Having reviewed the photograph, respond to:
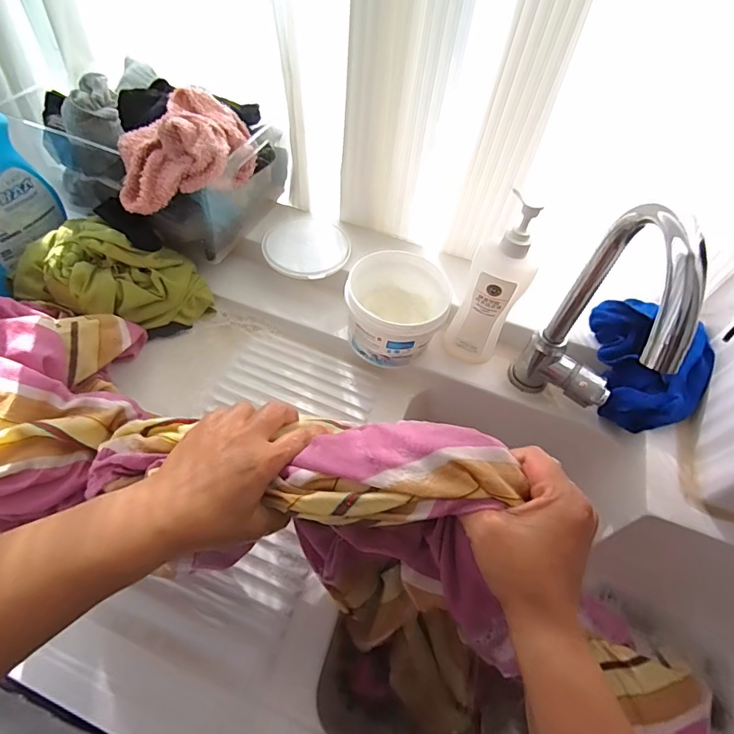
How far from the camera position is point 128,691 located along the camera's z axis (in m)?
0.398

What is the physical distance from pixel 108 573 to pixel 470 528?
22.4cm

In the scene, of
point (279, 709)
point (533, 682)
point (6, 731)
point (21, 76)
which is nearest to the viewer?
point (533, 682)

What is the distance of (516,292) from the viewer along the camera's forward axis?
52.6cm

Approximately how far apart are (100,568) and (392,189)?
539mm

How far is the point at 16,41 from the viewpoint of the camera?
0.613m

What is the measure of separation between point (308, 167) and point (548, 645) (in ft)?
2.010

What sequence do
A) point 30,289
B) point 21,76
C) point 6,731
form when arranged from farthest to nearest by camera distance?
point 6,731, point 21,76, point 30,289

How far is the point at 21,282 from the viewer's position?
56.9cm

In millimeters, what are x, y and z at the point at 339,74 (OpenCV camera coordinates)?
(-35, -364, 547)

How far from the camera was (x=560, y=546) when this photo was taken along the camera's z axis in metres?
0.290

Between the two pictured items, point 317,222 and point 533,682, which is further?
point 317,222

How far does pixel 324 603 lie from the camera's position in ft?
1.532

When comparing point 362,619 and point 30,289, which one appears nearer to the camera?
point 362,619

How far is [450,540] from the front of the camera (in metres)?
0.354

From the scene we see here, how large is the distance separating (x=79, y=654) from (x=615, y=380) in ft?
2.047

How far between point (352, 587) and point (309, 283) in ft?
1.370

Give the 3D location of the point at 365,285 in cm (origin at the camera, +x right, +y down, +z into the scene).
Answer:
(-0.3, -11.1, 61.2)

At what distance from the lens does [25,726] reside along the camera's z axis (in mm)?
1176

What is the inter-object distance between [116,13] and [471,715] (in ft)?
3.412

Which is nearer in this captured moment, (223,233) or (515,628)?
(515,628)

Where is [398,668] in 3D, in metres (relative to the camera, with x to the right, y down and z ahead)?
(0.031, 0.313, 0.525)

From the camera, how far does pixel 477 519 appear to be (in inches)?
11.99
